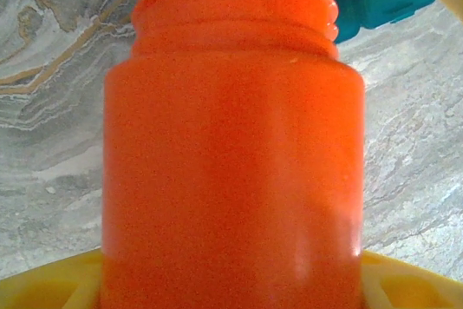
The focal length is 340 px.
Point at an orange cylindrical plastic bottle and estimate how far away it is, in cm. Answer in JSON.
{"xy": [233, 115], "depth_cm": 5.3}
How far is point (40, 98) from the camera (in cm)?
11.1
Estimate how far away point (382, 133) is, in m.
0.148
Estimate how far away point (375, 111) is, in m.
0.143
